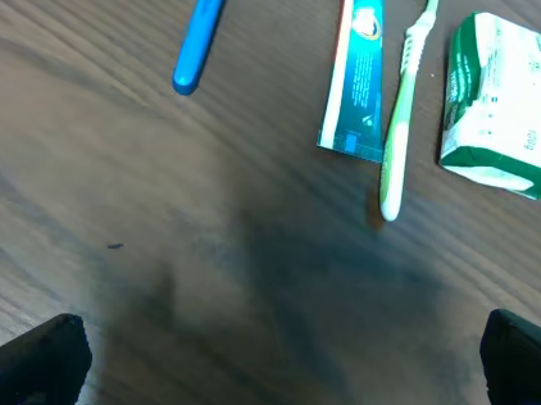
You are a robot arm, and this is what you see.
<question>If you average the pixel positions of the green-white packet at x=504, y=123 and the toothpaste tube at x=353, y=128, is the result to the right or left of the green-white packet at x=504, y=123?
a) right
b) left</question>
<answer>b</answer>
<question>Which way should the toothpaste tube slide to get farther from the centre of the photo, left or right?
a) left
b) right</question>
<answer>b</answer>
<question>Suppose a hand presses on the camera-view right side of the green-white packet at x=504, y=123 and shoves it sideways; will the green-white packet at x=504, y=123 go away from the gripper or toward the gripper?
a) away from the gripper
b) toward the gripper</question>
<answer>b</answer>
